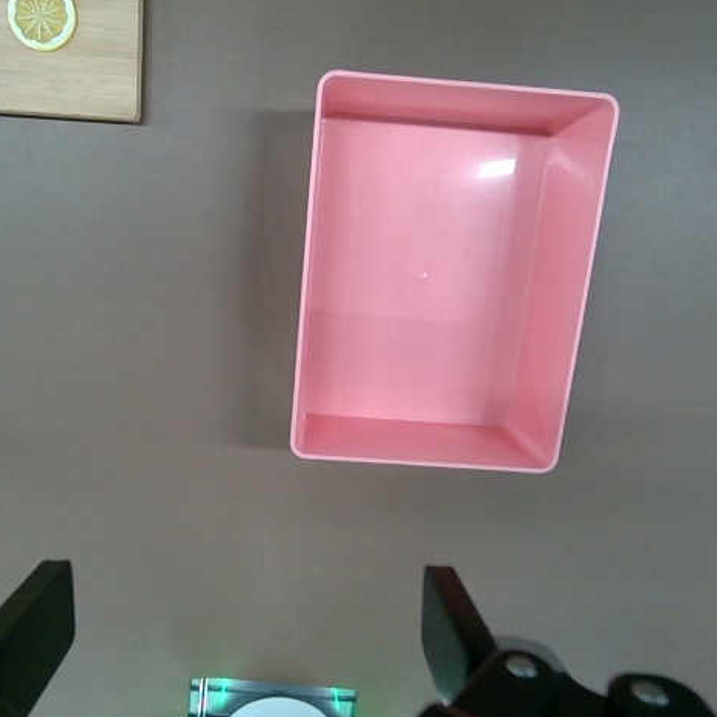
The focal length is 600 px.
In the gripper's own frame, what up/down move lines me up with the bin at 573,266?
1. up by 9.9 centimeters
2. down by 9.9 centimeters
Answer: 1.
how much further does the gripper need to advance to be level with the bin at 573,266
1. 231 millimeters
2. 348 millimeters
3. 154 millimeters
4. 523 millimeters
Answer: 2.
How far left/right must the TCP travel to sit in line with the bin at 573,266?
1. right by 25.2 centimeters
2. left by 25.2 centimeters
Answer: 1.
